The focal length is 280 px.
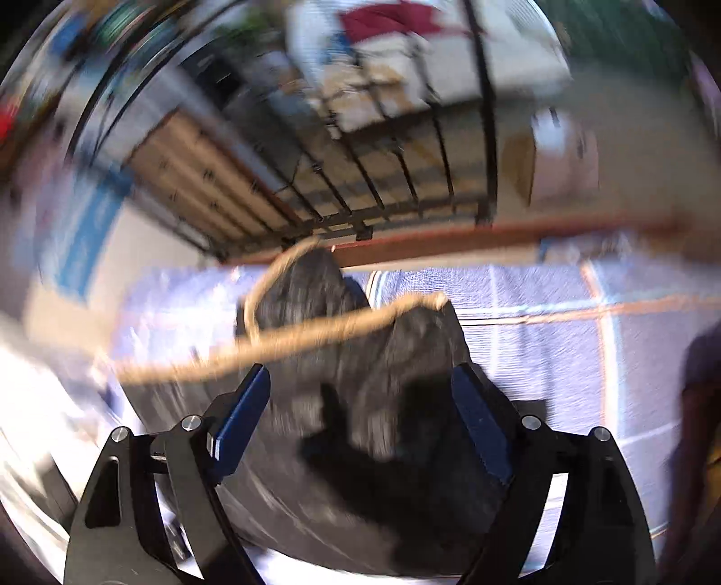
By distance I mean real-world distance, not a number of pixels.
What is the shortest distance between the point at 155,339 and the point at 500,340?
0.706 metres

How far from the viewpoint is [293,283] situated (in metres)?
0.276

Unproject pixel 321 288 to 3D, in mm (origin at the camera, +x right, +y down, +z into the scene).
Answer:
(-38, -3, 280)

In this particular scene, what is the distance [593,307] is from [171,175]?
3.743 ft

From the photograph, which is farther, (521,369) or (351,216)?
(351,216)

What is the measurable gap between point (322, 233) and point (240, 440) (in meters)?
0.996

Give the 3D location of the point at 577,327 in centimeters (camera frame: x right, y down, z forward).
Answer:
(23.4, 3.8, 22.6)

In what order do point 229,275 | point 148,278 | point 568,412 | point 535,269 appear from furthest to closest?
point 148,278
point 229,275
point 535,269
point 568,412

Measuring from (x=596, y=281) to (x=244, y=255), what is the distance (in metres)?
1.226

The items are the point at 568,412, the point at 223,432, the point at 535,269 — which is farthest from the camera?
the point at 535,269

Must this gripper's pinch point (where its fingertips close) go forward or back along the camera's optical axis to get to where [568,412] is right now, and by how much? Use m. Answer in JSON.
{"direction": "forward", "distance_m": 0.070}

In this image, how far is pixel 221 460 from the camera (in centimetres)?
6.2

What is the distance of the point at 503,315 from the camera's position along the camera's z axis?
27.2cm

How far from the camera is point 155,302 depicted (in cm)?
59.3

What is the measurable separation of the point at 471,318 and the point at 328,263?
0.545ft

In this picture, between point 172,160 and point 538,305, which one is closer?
point 538,305

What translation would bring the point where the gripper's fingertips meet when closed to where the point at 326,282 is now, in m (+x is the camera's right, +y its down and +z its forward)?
(-0.035, -0.046, 0.155)

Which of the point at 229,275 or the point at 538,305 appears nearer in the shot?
the point at 538,305

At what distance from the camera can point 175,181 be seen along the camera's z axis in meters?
0.774

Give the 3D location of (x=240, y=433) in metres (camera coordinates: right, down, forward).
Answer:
(-0.039, 0.047, 0.077)

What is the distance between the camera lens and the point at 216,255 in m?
1.196

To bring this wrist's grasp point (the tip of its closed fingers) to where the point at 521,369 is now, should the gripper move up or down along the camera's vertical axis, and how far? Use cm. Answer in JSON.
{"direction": "down", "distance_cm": 4.3}

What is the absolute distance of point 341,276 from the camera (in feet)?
0.967

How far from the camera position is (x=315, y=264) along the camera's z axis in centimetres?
28.6

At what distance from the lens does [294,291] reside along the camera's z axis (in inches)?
10.80

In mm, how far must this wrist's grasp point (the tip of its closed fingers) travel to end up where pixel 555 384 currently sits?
224

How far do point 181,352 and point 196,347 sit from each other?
0.194 ft
